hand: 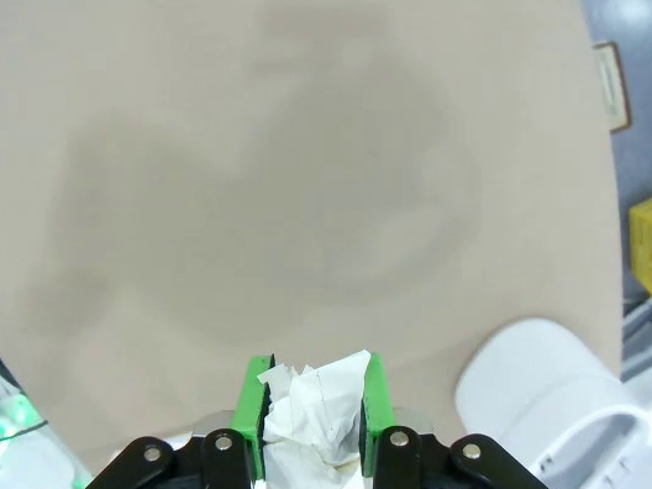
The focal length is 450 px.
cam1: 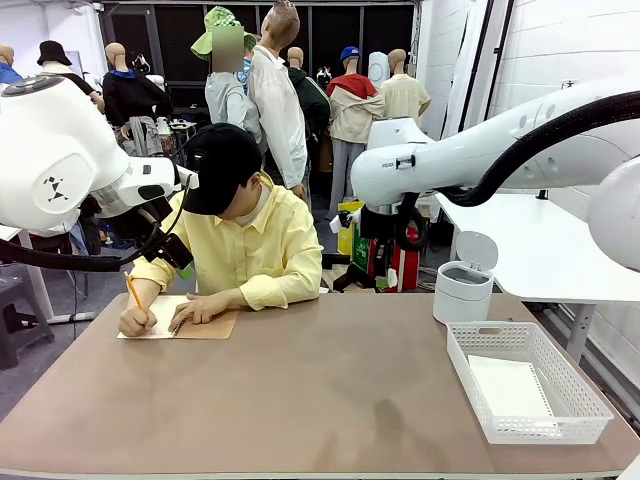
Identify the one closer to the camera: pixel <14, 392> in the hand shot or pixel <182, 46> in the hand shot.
pixel <182, 46> in the hand shot
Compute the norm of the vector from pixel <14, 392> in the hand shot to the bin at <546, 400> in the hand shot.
about 67.0 cm
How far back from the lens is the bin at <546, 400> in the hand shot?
about 28.7 cm
